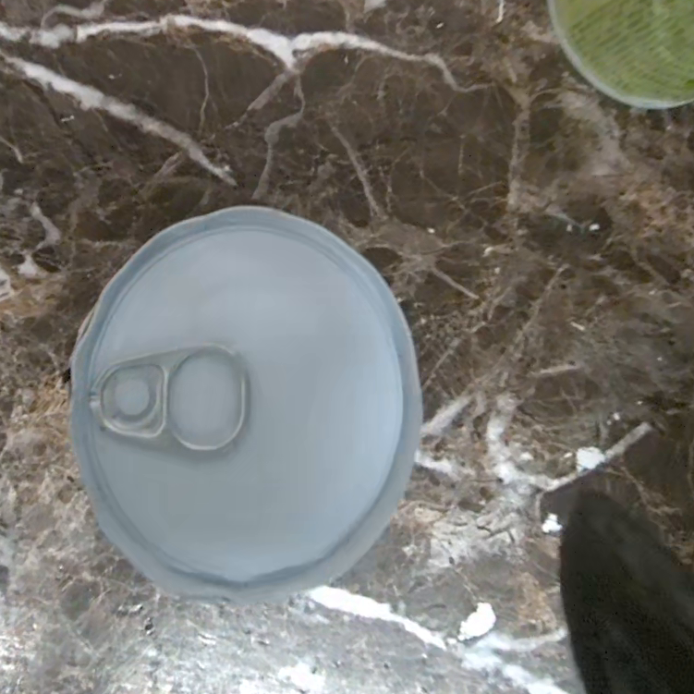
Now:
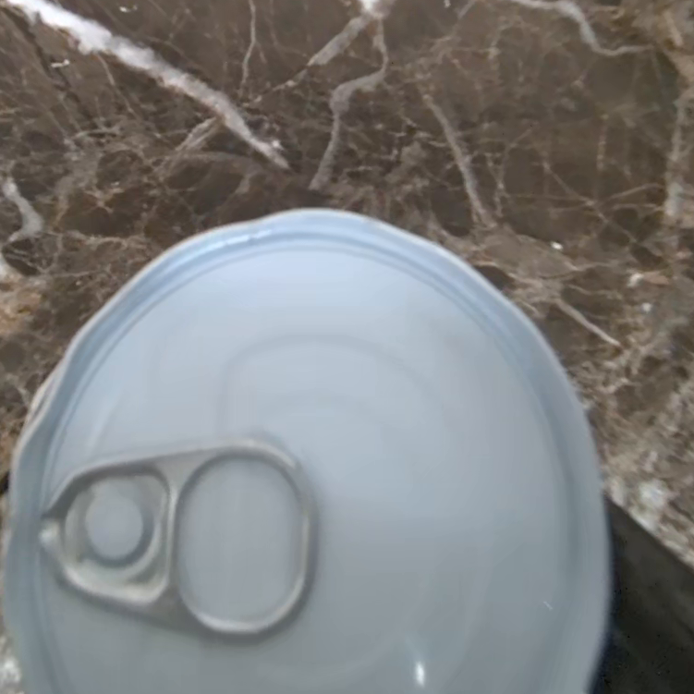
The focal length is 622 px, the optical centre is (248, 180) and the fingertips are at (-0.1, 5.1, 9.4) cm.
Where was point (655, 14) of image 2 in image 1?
[496, 60]
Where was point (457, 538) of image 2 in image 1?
[333, 391]
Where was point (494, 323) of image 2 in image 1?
[354, 269]
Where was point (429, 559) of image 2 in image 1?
[316, 404]
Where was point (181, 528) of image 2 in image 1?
[171, 395]
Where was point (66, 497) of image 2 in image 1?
[103, 382]
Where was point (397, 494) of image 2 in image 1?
[297, 369]
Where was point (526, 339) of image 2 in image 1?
[373, 278]
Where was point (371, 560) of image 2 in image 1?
[283, 406]
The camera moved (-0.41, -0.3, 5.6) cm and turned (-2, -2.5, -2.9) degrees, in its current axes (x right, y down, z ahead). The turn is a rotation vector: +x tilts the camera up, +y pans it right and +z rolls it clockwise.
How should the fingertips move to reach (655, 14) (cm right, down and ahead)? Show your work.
Same point in image 1: (496, 60)
Lens distortion: small
Corrected for the turn = (496, 60) rotated by (2, 2.5, 2.9) degrees = (536, 49)
Parallax in x = 536 - 655 = -119 px
Pixels from centre = 536 - 248 = 288 px
Depth = (focal length · move right - pixels from centre · move ahead) / parallax = (622 · (-0.41) - 288 · 5.6) / (-119) = (-255.02 - 1612.8) / (-119) = -1867.82 / (-119) = 15.7 cm
Right of the camera ≈ 10.3 cm
Down from the camera ≈ -3.9 cm
Offset = (right, down, depth) - fingertips = (10.3, -3.9, 15.7) - (-0.1, 5.1, 9.4) = (10.4, -9.0, 6.3) cm
Between the fingers? no
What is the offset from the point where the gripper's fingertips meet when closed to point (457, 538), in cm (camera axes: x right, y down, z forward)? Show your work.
Same point in image 1: (333, 391)
Lens distortion: small
Corrected for the turn = (333, 391) rotated by (2, 2.5, 2.9) degrees = (349, 373)
Parallax in y = 373 - 538 = -165 px
Pixels from centre = 373 - 180 = 193 px
Depth = (focal length · move down - pixels from centre · move ahead) / parallax = (622 · (-0.3) - 193 · 5.6) / (-165) = (-186.6 - 1080.8) / (-165) = -1267.4 / (-165) = 7.7 cm
Right of the camera ≈ 2.6 cm
Down from the camera ≈ 4.1 cm
Offset = (right, down, depth) - fingertips = (2.6, 4.1, 7.7) - (-0.1, 5.1, 9.4) = (2.7, -1.0, -1.7) cm
Between the fingers? maybe
